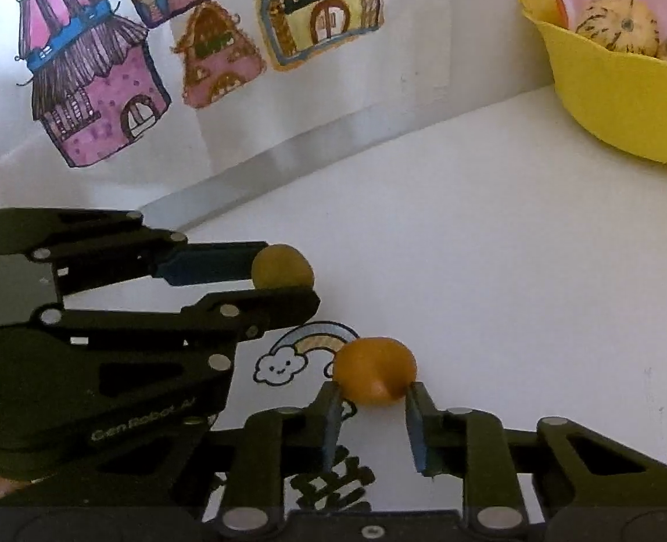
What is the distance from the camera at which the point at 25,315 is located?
0.111m

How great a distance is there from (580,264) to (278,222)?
0.182 metres

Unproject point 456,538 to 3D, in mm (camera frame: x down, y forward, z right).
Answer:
(37, 50, 16)

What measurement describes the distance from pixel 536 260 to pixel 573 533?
18.9 centimetres

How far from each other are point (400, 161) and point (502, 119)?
9.8 cm

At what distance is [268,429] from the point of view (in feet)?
0.282

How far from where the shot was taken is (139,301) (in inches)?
9.95

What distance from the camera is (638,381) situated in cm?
15.5

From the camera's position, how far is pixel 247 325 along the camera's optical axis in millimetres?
154

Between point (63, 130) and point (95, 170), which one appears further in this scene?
point (95, 170)

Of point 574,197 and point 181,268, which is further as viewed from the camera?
point 574,197

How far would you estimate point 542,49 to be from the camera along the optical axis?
0.315 metres

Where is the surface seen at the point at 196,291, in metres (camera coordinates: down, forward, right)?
(0.011, 0.248, -0.081)

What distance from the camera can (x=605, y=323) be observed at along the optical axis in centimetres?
17.9

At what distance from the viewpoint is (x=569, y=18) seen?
0.693ft

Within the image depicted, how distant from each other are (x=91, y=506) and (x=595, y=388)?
0.613 ft

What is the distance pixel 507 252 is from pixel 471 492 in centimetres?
18.1

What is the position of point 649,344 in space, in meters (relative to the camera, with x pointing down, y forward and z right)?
(0.034, 0.165, 0.149)

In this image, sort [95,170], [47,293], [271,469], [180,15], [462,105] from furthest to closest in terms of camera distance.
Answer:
[462,105]
[95,170]
[180,15]
[47,293]
[271,469]

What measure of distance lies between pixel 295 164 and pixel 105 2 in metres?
0.169

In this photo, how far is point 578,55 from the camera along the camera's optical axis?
0.209m

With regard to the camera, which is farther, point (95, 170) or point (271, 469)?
point (95, 170)

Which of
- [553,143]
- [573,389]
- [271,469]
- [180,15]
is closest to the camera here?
[271,469]
